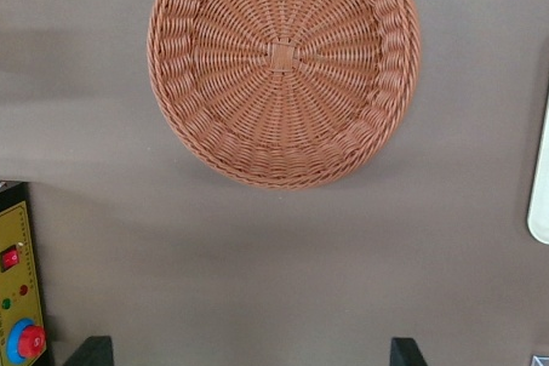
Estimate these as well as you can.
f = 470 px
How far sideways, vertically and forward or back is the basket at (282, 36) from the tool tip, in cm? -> 0.6 cm right / 16.7 cm up / 40.6 cm forward
